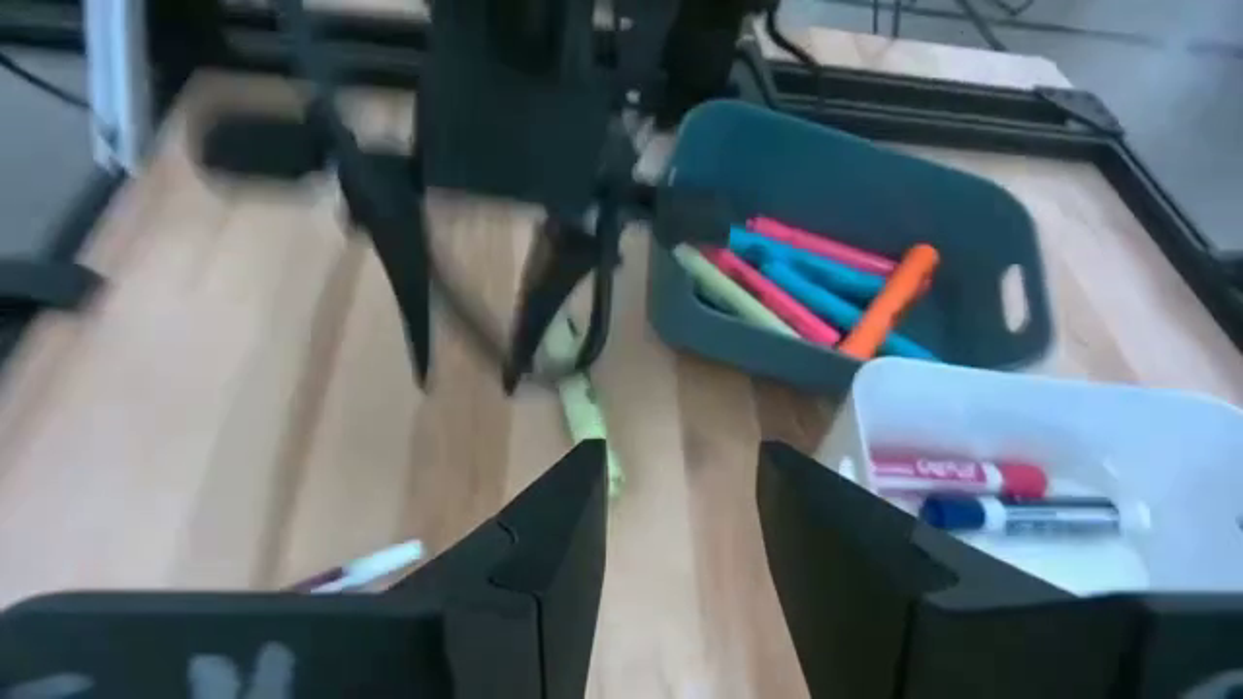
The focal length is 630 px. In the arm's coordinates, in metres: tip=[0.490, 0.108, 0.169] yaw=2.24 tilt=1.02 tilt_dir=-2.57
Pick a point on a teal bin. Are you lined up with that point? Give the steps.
Teal bin: pixel (853, 253)
Spot straight below the gripper: (575, 668)
Error right in the image ≈ 0.156 m
Error up in the image ≈ 0.233 m
Image right, in the arm's axes = (cos(yaw), sin(yaw)) = (cos(2.24), sin(2.24)) = (-0.620, 0.784)
Image up, in the arm's axes = (-sin(yaw), cos(yaw)) = (-0.784, -0.620)
Move = error right · image right + error up · image up = 0.156 · (-0.620, 0.784) + 0.233 · (-0.784, -0.620) = (-0.279, -0.022) m
New position = tip + move = (0.490, 0.108) + (-0.279, -0.022) = (0.211, 0.086) m
Distance to move = √((-0.279)² + (-0.022)²) = 0.280 m
Lined up (within 0.02 m)? 0.280 ≥ 0.02, so no
